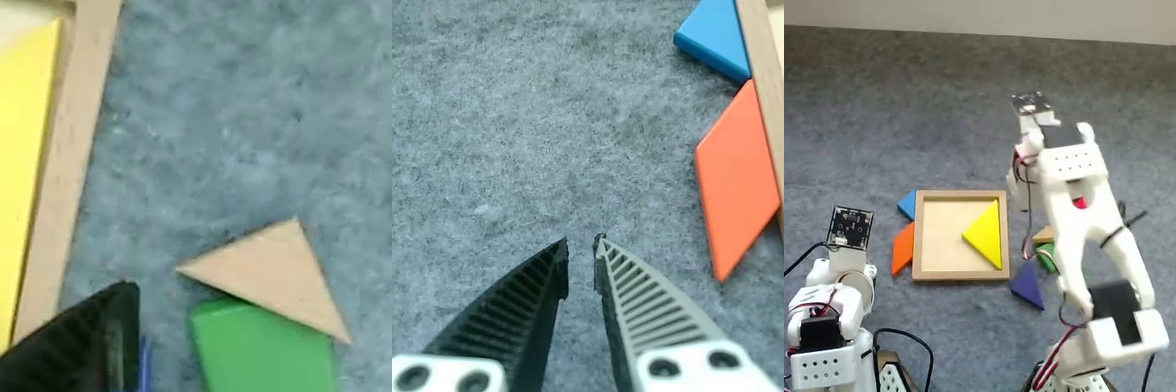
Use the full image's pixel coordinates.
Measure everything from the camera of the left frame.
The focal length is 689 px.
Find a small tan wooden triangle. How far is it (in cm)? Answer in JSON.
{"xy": [273, 273], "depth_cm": 17.8}
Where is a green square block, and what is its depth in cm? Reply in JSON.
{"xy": [260, 362], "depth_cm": 18.8}
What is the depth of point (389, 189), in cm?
18.1
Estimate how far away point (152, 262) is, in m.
0.19
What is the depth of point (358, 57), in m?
0.17
